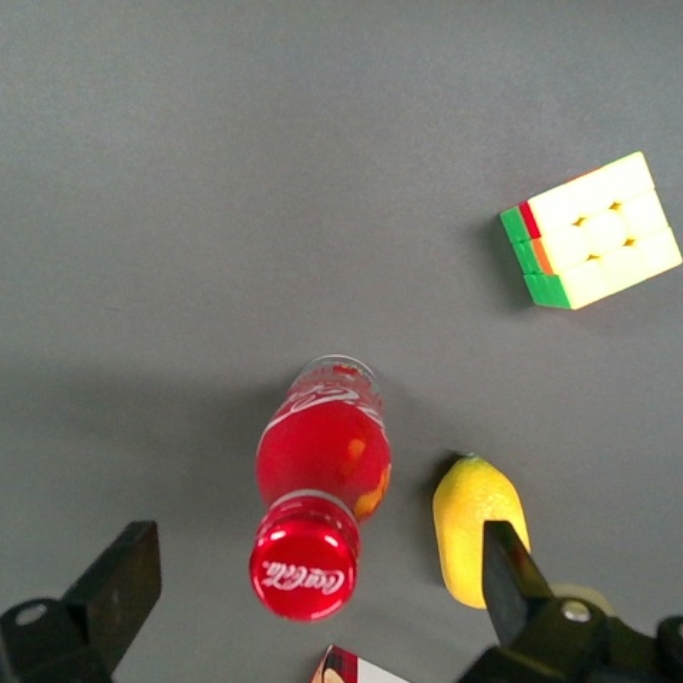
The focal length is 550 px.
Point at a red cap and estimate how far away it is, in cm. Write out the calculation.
Pixel: (303, 565)
Edge pixels: (298, 619), (309, 492)
Apparent size = √((309 - 298)² + (619 - 492)²) = 127 px
Physical size ≈ 3.2 cm
Distance from the camera = focal length · physical size / apparent size = 550 · 3.2 / 127 = 13.9 cm
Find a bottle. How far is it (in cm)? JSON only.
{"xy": [322, 468], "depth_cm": 17.5}
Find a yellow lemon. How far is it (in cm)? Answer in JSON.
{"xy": [474, 494], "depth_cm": 28.7}
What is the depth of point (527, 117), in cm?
30.0
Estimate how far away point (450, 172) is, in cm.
30.4
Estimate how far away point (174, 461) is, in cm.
32.6
